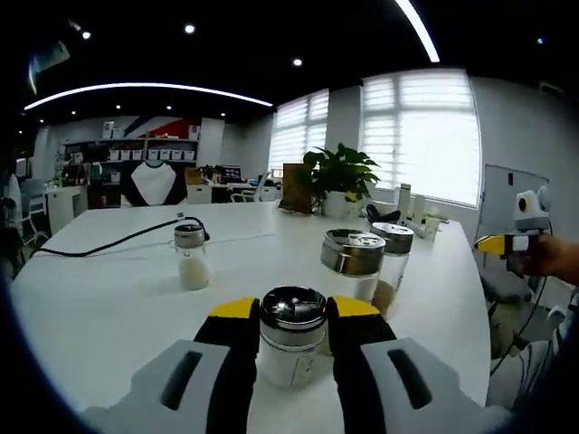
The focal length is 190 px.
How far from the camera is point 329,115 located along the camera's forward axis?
2.811 metres

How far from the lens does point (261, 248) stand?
0.439 meters

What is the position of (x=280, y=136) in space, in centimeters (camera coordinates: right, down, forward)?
(-32.7, -171.0, 393.3)

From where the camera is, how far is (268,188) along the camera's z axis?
123.54 inches

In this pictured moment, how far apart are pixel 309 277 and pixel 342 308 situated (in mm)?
244

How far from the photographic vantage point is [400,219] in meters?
0.950

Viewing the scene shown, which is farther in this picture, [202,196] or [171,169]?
[202,196]

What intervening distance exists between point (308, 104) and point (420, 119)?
2.204m

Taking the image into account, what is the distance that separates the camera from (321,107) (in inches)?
118.53

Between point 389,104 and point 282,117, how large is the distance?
2.492 metres

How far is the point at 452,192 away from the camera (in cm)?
159.8

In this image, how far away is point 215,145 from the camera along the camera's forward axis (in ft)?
15.015

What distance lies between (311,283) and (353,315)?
0.233m

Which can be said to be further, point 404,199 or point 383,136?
point 383,136

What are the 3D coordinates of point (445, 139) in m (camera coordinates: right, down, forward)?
(1.742, -0.875, 1.575)

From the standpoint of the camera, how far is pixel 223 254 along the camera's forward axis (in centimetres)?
37.3

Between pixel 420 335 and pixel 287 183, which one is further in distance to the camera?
pixel 287 183

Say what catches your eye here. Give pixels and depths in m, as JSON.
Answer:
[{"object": "upright seasoning bottle", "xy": [291, 336], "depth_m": 0.095}]
